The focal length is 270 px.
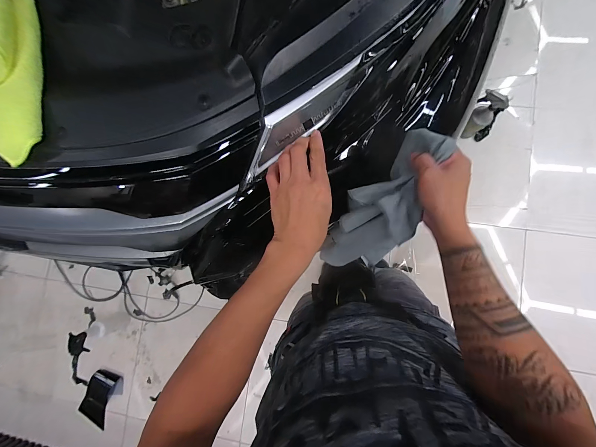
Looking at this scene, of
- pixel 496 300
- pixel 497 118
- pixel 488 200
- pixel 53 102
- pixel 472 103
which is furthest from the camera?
pixel 488 200

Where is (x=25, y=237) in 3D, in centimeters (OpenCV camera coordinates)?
(-63.7, 3.2, 62.1)

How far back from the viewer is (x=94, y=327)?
54.06 inches

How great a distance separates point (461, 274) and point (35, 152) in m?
0.551

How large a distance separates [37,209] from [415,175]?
32.33 inches

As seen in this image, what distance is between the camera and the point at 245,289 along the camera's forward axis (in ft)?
0.991

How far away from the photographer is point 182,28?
34.4 centimetres

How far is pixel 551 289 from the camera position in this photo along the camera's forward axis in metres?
1.604

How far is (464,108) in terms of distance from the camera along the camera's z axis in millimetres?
444

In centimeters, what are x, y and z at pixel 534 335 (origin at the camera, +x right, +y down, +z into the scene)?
(23.4, 11.1, 26.5)

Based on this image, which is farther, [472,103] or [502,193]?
[502,193]

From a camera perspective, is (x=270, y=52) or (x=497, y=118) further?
(x=497, y=118)

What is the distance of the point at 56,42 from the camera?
361 millimetres

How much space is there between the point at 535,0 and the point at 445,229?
2.035 metres

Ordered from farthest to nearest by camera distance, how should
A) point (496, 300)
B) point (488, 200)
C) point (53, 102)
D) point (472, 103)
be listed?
point (488, 200) > point (472, 103) > point (53, 102) > point (496, 300)

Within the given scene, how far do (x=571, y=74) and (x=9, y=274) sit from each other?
3.589 m

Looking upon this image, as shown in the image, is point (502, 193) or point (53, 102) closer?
point (53, 102)

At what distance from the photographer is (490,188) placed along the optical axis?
1449mm

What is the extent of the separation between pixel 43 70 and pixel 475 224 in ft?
5.879

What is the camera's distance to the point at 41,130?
0.352 m

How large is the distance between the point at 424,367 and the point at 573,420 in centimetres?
11.8

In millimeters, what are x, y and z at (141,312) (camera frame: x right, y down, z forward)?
(-906, 515, 1542)

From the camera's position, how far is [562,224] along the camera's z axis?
150.4 cm
